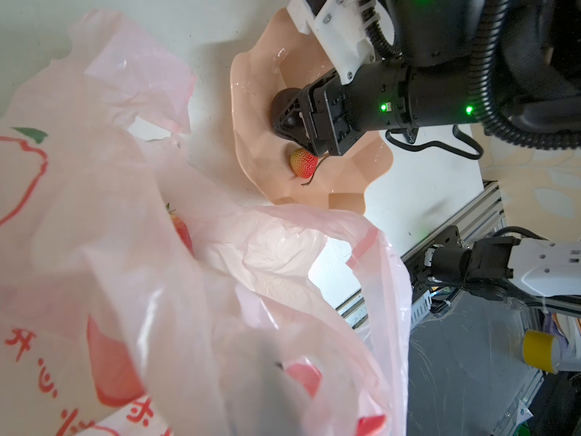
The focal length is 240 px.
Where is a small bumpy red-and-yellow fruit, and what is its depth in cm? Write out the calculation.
Location: (304, 162)
Opposite edges: (291, 155), (314, 171)
Span in the image = √((314 - 291)² + (171 - 155)²) = 28 px
Real span ≈ 3.9 cm
Depth = focal length · real span / span in the image = 240 · 3.9 / 28 = 33.4 cm
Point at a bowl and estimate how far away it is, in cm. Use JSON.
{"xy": [287, 61], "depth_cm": 33.3}
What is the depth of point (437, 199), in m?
0.505
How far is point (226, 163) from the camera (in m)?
0.318
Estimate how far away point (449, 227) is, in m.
0.508
